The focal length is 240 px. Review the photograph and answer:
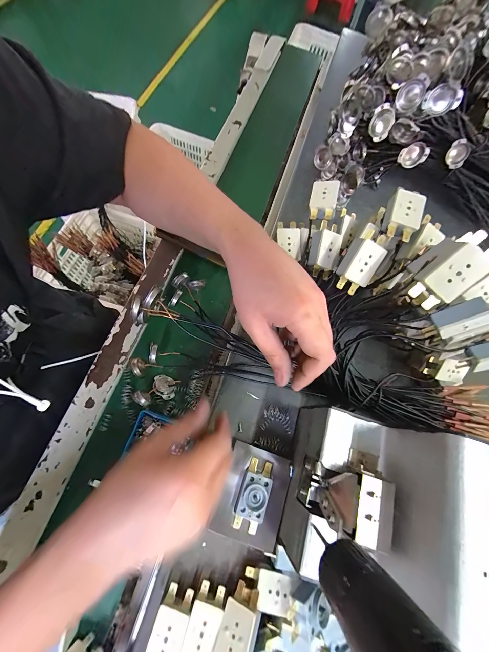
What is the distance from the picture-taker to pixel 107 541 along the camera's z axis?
6.25 inches

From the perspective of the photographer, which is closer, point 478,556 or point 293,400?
point 478,556

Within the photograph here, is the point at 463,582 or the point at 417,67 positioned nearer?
the point at 463,582

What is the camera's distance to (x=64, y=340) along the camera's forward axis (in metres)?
0.306

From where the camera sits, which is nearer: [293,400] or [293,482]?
[293,482]

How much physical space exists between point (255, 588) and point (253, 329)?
0.237 metres

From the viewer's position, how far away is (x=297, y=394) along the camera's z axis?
0.299m

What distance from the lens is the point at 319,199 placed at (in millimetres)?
261

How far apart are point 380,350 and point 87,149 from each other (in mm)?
395

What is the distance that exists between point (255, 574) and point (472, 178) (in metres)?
0.628

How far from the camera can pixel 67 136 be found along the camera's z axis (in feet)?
0.675

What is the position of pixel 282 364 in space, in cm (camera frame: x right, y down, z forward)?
(3.2, 3.2, 20.3)

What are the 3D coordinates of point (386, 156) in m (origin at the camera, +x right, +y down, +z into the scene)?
(0.217, -0.258, 0.367)

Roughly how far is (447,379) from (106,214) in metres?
1.049

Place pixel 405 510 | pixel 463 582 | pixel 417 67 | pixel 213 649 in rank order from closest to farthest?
pixel 463 582
pixel 405 510
pixel 213 649
pixel 417 67

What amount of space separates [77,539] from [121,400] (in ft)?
0.497

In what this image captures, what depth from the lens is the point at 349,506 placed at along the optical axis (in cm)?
18.1

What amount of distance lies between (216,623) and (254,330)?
0.821 ft

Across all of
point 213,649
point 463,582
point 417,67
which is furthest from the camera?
point 417,67

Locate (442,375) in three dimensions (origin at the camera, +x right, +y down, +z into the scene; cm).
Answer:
(23.1, 5.7, 28.0)

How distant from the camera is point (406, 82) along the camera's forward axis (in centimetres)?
28.1

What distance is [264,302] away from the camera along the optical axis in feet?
0.617

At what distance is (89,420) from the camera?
291 mm
